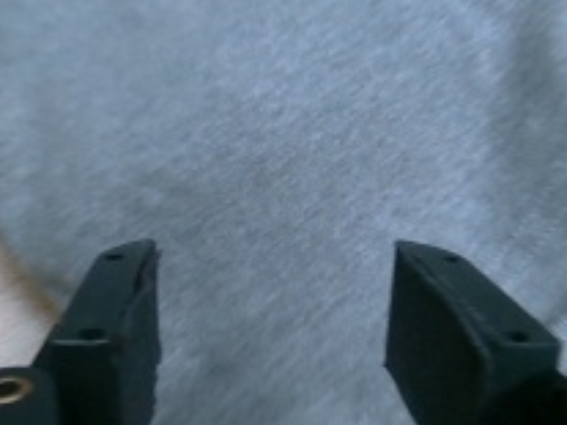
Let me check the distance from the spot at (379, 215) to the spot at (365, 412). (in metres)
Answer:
0.060 metres
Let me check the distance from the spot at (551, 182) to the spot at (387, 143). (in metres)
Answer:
0.053 metres
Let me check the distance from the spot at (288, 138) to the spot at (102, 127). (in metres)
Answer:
0.051 metres
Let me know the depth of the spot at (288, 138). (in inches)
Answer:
I'd estimate 6.5 inches.
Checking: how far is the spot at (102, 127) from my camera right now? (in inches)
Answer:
That's 5.7 inches.
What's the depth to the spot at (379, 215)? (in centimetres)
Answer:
Close to 16.7 centimetres.
